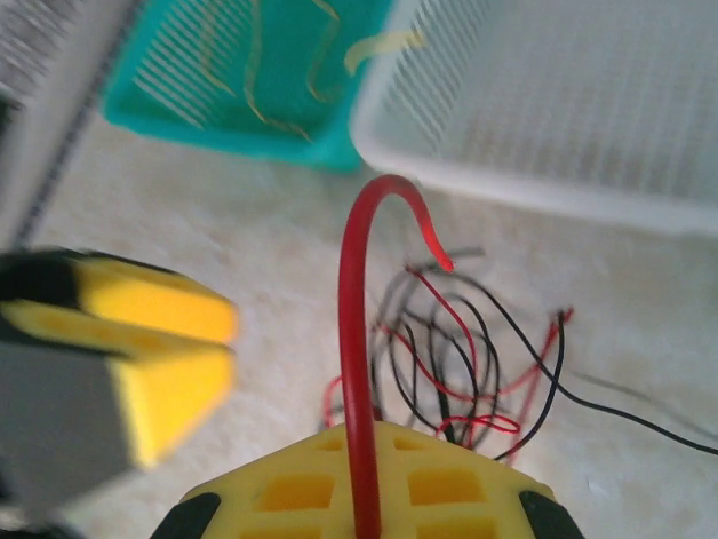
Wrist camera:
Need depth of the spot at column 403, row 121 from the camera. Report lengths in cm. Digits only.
34
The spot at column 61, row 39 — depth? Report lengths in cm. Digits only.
61
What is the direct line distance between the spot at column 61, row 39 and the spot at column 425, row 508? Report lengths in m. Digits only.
0.78
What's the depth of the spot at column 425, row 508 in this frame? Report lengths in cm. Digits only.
6
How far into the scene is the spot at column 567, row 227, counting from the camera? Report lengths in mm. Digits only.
340
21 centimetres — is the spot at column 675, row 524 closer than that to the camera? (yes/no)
No
